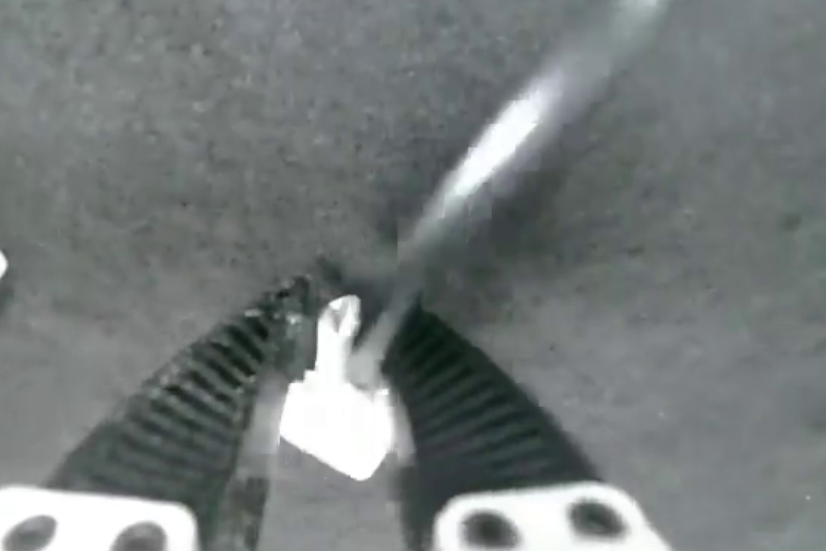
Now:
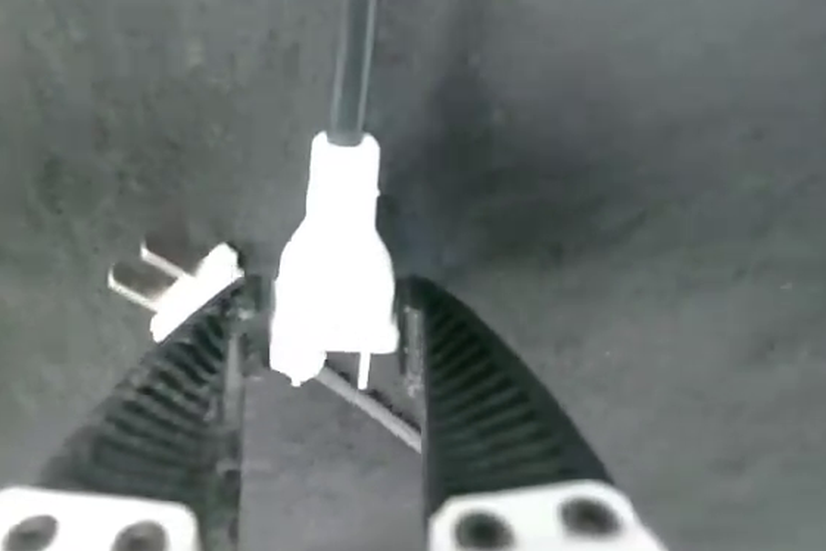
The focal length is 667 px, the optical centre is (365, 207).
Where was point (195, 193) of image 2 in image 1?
[291, 259]
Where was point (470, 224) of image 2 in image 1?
[563, 299]
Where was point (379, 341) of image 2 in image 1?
hidden
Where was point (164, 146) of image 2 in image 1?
[268, 215]
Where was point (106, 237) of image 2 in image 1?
[192, 295]
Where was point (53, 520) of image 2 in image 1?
on the gripper
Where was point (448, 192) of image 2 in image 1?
[547, 269]
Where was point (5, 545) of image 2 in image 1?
on the gripper
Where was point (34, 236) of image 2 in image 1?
[117, 291]
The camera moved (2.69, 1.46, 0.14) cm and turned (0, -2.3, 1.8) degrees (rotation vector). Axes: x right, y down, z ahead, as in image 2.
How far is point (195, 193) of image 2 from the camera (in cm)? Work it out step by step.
Same point in image 1: (291, 259)
Lens distortion: small
Corrected for the turn = (291, 259) rotated by (0, 2.3, -1.8) degrees = (320, 261)
Parallax in x = 320 - 195 = 125 px
Pixels from centre = 320 - 365 = -45 px
Depth = (focal length * move right - pixels from centre * move ahead) / parallax = (667 * 2.69 - (-45) * 0.14) / 125 = (1794.23 - (-6.3)) / 125 = 1800.53 / 125 = 14.4 cm
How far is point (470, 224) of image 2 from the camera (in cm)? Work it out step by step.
Same point in image 1: (563, 299)
Lens distortion: small
Corrected for the turn = (563, 299) rotated by (0, 2.3, -1.8) degrees = (595, 293)
Parallax in x = 595 - 470 = 125 px
Pixels from centre = 595 - 365 = 230 px
Depth = (focal length * move right - pixels from centre * move ahead) / parallax = (667 * 2.69 - 230 * 0.14) / 125 = (1794.23 - 32.2) / 125 = 1762.03 / 125 = 14.1 cm
